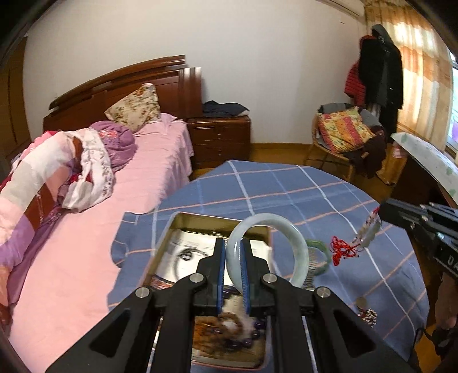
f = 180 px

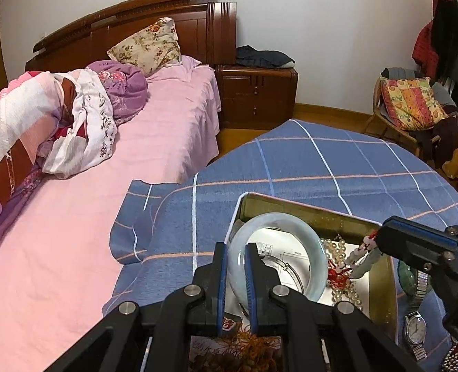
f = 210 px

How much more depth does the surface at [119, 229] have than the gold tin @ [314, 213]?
Approximately 0.166 m.
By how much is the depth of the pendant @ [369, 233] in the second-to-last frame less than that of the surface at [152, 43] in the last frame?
0.900 m.
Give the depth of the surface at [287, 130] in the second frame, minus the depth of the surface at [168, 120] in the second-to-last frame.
-0.957 m.
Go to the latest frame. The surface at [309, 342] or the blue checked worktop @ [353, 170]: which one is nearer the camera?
The surface at [309, 342].
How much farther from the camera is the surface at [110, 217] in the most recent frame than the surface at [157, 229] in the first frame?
0.117 m.
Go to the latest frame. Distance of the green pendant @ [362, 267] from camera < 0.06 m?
No.
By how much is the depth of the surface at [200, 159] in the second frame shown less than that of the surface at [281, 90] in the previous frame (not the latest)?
0.791 m.
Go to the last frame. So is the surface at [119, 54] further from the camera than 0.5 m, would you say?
Yes.
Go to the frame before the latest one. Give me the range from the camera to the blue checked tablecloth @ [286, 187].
Approximately 0.390 m.
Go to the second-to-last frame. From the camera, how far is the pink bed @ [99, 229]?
Approximately 0.461 m.
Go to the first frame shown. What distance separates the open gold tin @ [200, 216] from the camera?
Approximately 0.265 m.
